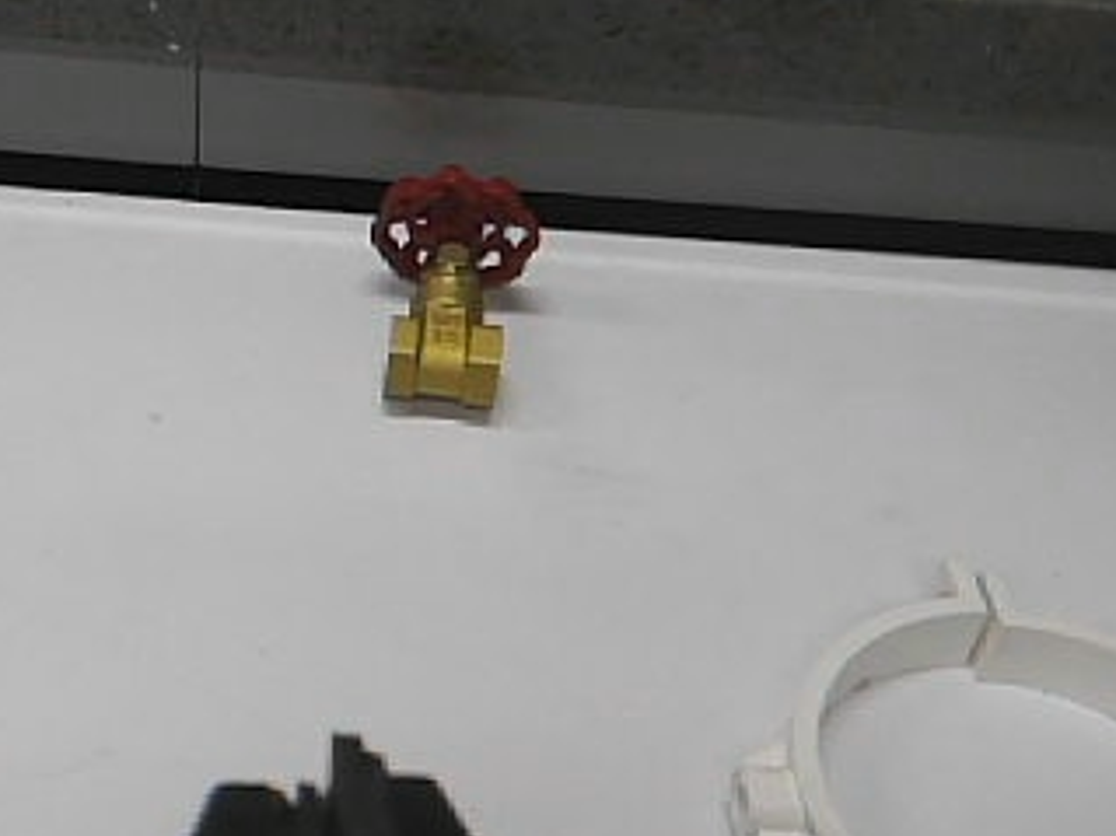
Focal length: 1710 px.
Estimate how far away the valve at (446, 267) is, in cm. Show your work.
Actual size ≈ 7.1 cm
Opposite edges: (412, 396), (471, 177)
Size in pixels = sqrt((471 - 412)^2 + (396 - 177)^2) = 227 px
Distance = focal length * actual size / size in pixels = 1710 * 7.1 / 227 = 53.5 cm
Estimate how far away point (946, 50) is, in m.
0.532
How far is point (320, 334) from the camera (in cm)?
54.0
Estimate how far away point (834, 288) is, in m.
0.573
